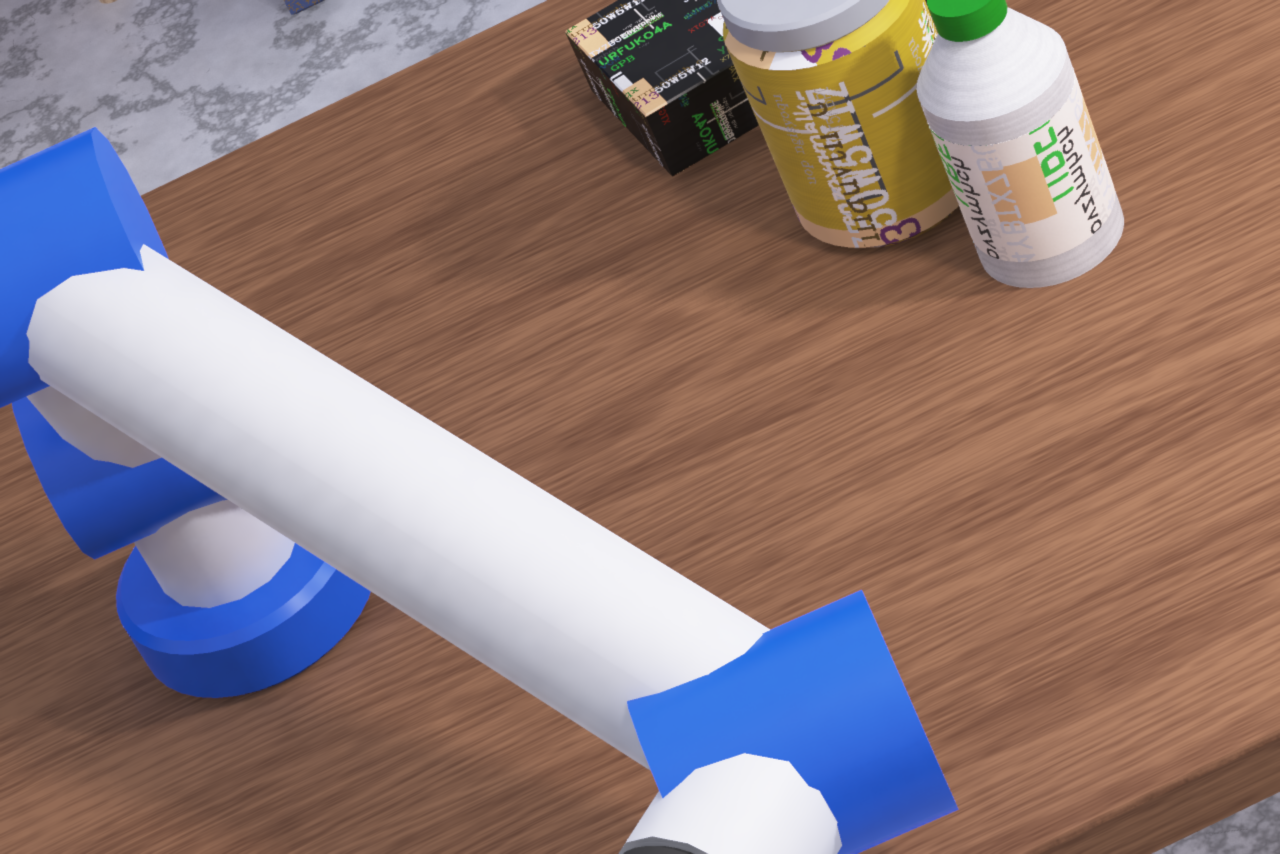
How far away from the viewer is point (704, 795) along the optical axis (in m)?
1.24

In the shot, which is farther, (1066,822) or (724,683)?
(1066,822)

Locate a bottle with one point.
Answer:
(1017, 144)

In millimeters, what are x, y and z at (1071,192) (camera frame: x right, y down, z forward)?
(177, -96, 1553)

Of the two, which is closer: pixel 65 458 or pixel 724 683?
pixel 724 683

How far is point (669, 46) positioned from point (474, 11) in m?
1.36

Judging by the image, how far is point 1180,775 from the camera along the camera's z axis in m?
1.36

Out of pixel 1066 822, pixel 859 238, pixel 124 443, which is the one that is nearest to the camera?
pixel 1066 822

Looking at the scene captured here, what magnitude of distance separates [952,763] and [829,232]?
0.31m

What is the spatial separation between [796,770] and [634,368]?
0.41 metres

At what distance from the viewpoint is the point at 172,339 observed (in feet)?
4.45

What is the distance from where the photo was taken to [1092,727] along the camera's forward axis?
54.84 inches

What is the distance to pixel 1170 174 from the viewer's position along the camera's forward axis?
1.60 metres

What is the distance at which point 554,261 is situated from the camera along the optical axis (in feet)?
5.61

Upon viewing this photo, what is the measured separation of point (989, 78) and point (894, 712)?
36.4 cm

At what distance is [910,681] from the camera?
1442 millimetres

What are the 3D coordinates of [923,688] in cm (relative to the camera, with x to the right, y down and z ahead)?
(10.8, 9.9, 143.7)

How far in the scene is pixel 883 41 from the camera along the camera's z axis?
1566mm
